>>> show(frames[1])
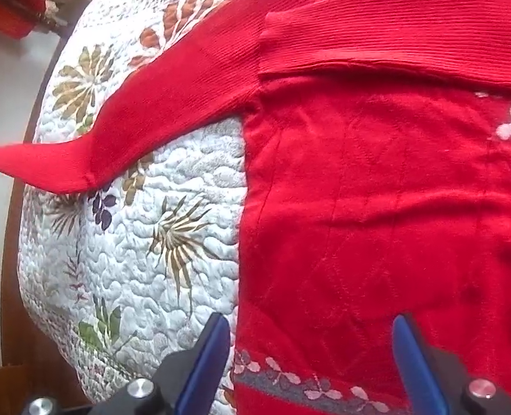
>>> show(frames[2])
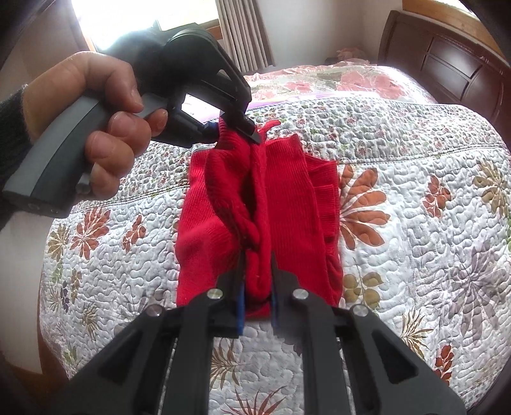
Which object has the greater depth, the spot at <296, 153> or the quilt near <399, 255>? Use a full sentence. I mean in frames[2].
Of the spot at <296, 153> and the quilt near <399, 255>, the one farther from the camera is the spot at <296, 153>.
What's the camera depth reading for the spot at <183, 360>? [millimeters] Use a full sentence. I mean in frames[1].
The image puts the spot at <183, 360> at a depth of 91 mm.
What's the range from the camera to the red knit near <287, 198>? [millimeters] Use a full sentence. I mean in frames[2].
The red knit near <287, 198> lies at roughly 287 mm from the camera.
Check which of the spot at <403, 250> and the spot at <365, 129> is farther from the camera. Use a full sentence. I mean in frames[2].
Seen from the camera, of the spot at <403, 250> and the spot at <365, 129> the further one is the spot at <365, 129>.
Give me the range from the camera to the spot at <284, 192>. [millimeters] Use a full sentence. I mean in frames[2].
The estimated depth of the spot at <284, 192> from the camera is 291 mm.
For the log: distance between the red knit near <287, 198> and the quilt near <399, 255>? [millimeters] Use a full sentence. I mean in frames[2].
The segment joining the red knit near <287, 198> and the quilt near <399, 255> has a length of 192 mm.
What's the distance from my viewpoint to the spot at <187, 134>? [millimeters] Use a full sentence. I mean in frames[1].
The distance between the lens and the spot at <187, 134> is 357 mm.
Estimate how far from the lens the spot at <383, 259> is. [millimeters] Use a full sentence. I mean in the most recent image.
Relative to the camera, the spot at <383, 259> sits at a depth of 225 mm.
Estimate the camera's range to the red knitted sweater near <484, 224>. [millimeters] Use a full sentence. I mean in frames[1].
The red knitted sweater near <484, 224> is at a depth of 196 mm.
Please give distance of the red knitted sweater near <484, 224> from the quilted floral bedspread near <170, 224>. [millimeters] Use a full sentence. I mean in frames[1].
In the real scene, the red knitted sweater near <484, 224> and the quilted floral bedspread near <170, 224> are separated by 283 mm, point to point.
